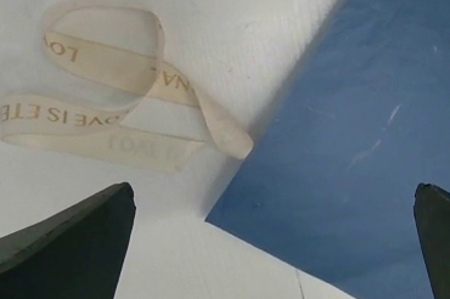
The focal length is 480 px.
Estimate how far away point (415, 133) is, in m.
0.324
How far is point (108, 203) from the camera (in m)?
0.128
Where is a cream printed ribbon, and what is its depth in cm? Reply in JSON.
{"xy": [35, 120], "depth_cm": 27.5}
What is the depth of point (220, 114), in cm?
30.4
